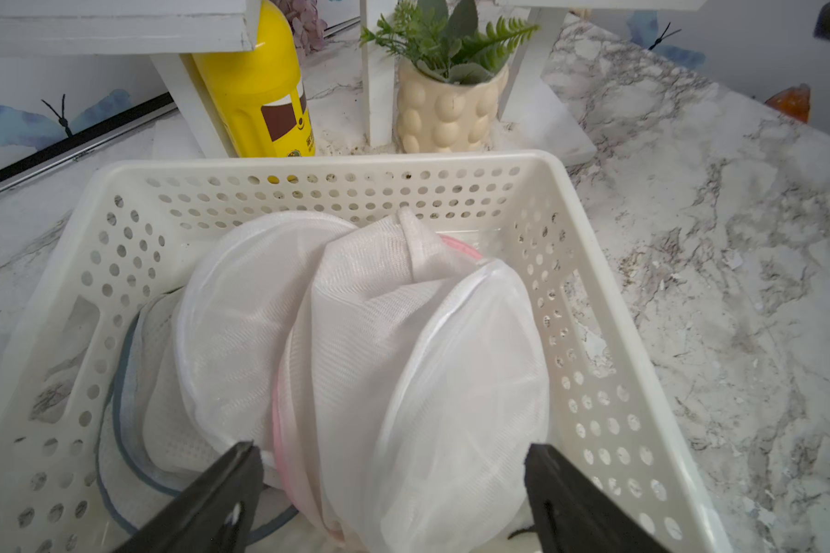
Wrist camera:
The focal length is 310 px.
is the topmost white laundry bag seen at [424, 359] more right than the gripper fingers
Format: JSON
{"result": true}
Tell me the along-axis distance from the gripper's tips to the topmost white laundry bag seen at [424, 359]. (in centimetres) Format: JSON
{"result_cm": 5}
